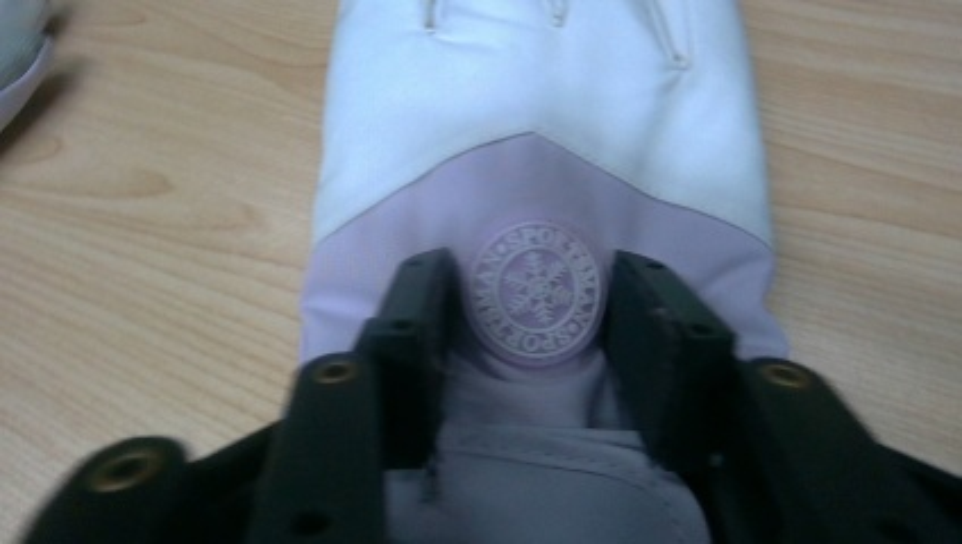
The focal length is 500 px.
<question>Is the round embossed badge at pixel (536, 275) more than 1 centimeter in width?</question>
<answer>yes</answer>
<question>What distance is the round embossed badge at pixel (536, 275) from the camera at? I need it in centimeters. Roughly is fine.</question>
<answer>9 centimeters</answer>
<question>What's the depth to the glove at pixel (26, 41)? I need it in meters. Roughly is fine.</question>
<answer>0.17 meters</answer>
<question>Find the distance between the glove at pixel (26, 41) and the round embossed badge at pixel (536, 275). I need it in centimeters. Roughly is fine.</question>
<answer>20 centimeters</answer>
